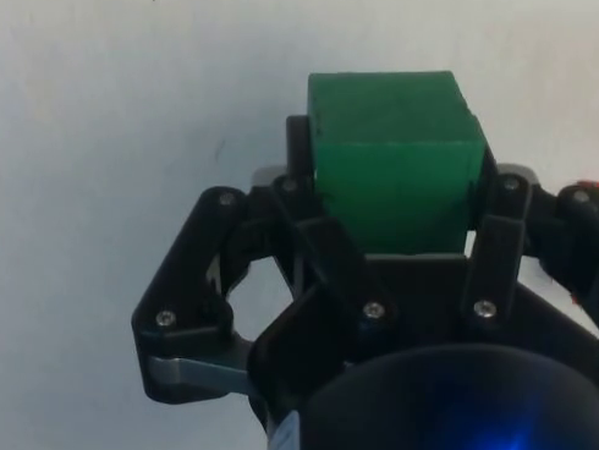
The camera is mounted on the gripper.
Q: Camera-to-green block located at (396, 164) range, in inches? Tell me briefly.
A: Somewhere near 7.2 inches.
Q: what depth is point (61, 302) at
Measure in inches. Answer in a sentence.
A: That's 17.5 inches.
Q: What depth would a depth sensor at the camera report for point (12, 104), in inches? Answer in a sentence.
A: The depth is 14.7 inches.
Q: camera to point (434, 165) distance pls
Measure in inches. Answer in a sentence.
A: The camera is 7.2 inches from point (434, 165).
